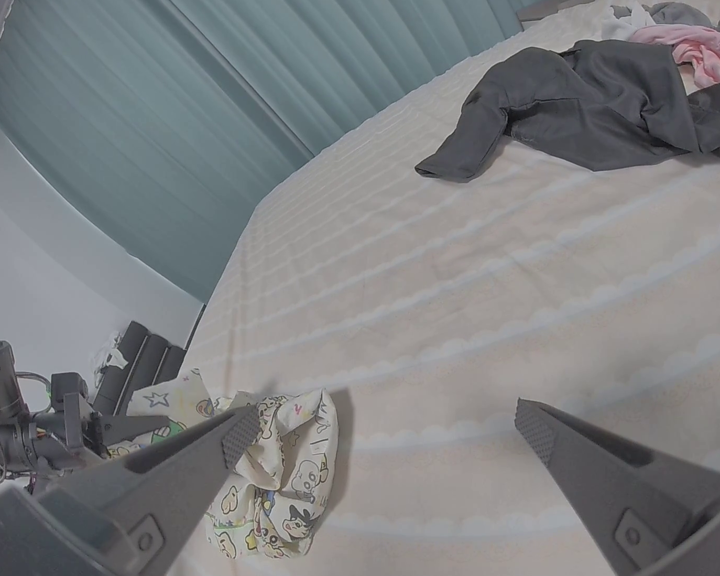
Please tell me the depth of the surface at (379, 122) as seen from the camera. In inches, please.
35.2 in

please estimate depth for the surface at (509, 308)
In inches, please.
9.2 in

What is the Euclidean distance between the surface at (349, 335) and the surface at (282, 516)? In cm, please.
22.6 cm

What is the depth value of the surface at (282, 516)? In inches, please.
8.9 in

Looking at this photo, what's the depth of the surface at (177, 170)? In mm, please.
1413 mm

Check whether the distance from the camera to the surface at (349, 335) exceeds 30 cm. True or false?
true

